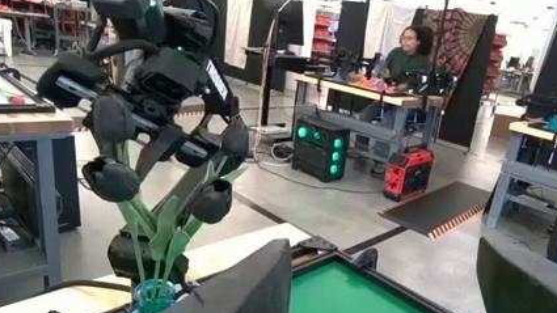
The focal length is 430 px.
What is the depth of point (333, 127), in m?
3.778
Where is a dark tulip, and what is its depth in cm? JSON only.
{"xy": [113, 181], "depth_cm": 41.6}
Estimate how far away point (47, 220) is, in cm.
165.7
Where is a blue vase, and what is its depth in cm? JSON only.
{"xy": [153, 291], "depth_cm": 50.5}
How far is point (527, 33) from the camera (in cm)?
520.7
